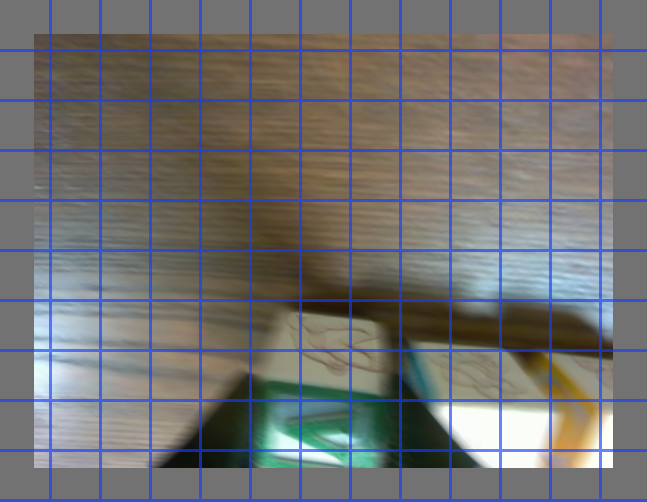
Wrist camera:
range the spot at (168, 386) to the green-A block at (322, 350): 0.06 m
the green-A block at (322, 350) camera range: 0.09 m
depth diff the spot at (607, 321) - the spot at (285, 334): 0.02 m
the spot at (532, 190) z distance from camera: 0.11 m
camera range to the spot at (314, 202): 0.11 m
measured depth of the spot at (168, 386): 0.13 m
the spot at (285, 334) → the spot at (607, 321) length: 0.10 m
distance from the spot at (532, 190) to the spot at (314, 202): 0.06 m
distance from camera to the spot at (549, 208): 0.11 m
